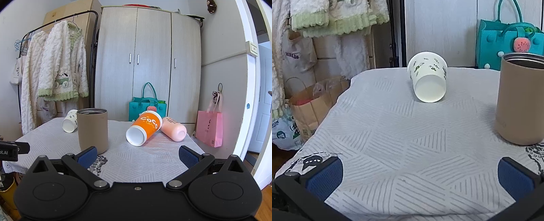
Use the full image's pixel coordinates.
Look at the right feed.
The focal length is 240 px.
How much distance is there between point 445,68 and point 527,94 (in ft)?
0.67

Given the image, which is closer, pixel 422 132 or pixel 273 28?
pixel 422 132

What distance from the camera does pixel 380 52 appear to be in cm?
137.1

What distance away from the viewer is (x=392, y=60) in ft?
4.69

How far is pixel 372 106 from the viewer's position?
0.40 metres

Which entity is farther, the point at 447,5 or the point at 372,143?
the point at 447,5

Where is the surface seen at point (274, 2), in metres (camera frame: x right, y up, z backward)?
(-0.524, 0.414, -0.768)

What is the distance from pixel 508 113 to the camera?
10.94 inches

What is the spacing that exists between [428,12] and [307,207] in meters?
1.11

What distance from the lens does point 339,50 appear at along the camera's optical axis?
1.10 meters

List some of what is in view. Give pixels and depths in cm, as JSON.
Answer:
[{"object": "table", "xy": [415, 149], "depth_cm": 29.2}, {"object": "tan cup", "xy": [527, 100], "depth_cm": 25.5}, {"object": "white paper cup", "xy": [428, 80], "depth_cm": 38.9}]

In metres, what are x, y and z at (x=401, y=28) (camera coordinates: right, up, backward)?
(-0.032, 0.377, -1.072)

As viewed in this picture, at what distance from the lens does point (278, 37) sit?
2.728ft

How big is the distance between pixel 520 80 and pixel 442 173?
13.3cm

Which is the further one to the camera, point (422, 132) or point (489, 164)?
point (422, 132)

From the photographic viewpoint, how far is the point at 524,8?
3.336ft

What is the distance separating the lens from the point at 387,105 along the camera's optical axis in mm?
400

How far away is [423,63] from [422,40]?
0.76 meters
